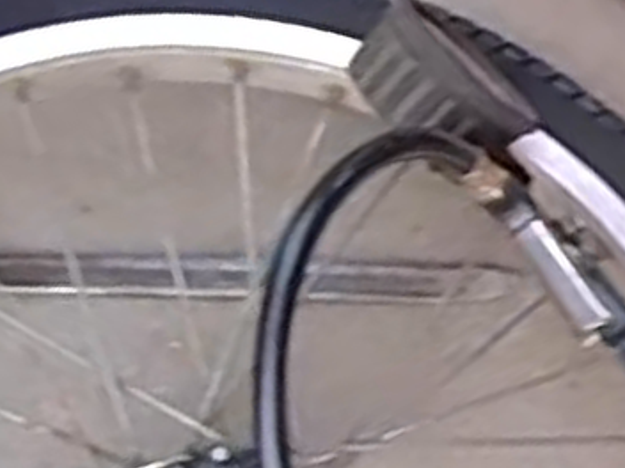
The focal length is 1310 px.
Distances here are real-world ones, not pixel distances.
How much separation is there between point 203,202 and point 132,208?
0.030m

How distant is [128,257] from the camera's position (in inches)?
22.47

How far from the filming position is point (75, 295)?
567 mm

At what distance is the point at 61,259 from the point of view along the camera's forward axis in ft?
1.873

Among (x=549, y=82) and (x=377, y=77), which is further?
(x=549, y=82)

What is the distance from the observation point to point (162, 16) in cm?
53.8

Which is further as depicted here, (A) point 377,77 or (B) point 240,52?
(B) point 240,52

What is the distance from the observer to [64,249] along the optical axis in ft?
1.879

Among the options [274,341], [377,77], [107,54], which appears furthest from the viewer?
[107,54]

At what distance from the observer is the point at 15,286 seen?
571 millimetres

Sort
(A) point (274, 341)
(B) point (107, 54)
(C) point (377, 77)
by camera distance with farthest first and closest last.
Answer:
(B) point (107, 54)
(C) point (377, 77)
(A) point (274, 341)

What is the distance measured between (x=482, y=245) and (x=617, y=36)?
12.6cm

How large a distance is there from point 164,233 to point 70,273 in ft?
0.140

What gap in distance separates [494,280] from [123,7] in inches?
7.49

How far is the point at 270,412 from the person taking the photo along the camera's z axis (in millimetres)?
403

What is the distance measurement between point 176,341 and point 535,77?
187 millimetres

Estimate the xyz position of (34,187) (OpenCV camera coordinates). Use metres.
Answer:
(-0.118, -0.020, 0.576)

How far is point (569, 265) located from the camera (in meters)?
0.456

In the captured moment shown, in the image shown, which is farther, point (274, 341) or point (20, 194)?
point (20, 194)

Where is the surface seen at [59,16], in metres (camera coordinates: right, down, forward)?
(-0.099, -0.086, 0.532)

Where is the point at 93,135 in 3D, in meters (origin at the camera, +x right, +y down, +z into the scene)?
(-0.094, -0.042, 0.575)

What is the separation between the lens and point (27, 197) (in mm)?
576

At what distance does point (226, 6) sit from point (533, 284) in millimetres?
173
